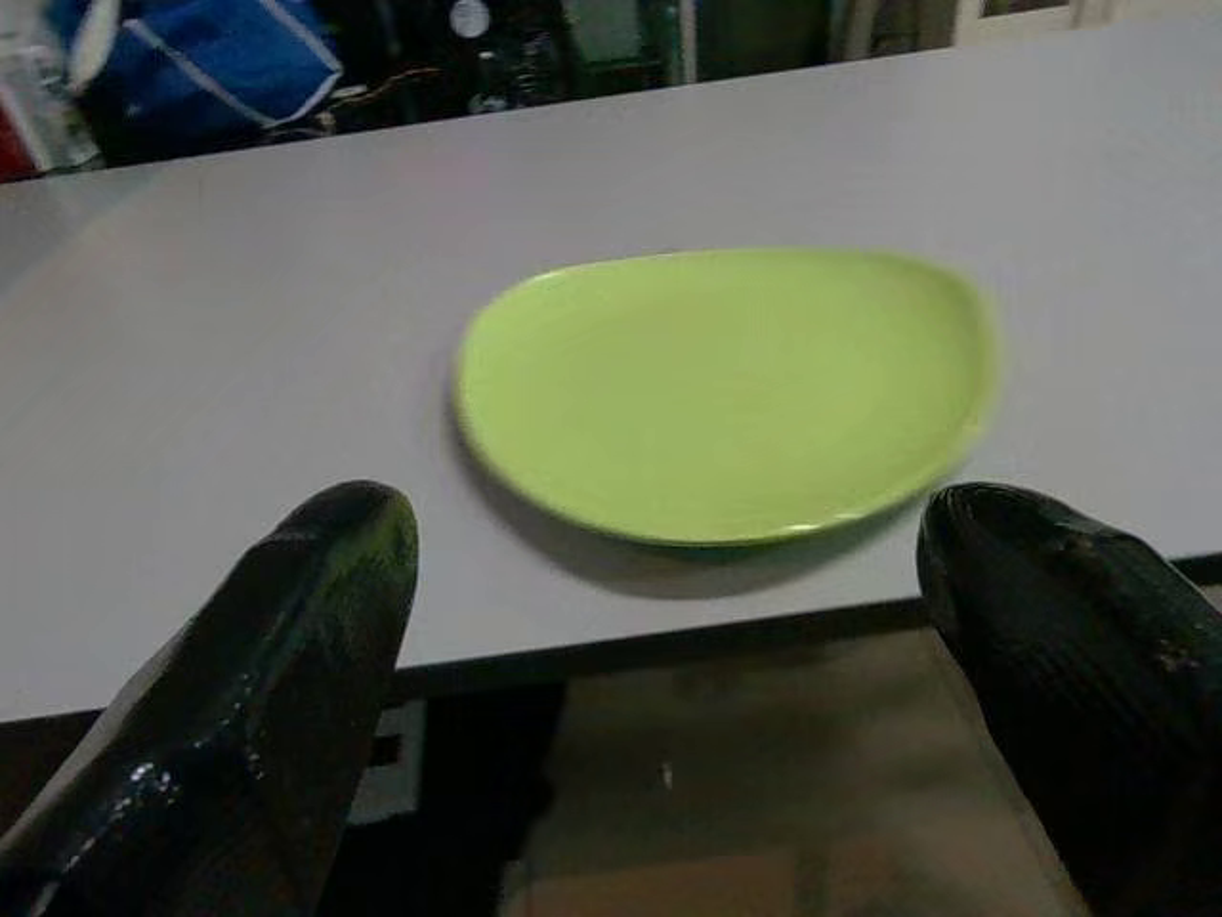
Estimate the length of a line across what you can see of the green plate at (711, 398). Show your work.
True size ≈ 19.3 cm
Edge pixels: (453, 398), (993, 398)
Size in pixels = 993 - 453 = 540 px
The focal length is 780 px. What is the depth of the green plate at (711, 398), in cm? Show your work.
Distance = focal length × true size / size in pixels = 780 × 19.3 / 540 = 27.9 cm
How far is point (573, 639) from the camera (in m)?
0.22
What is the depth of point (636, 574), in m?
0.24
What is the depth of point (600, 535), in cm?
25.2
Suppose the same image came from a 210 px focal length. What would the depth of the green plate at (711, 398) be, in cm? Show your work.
Distance = focal length × true size / size in pixels = 210 × 19.3 / 540 = 7.5 cm
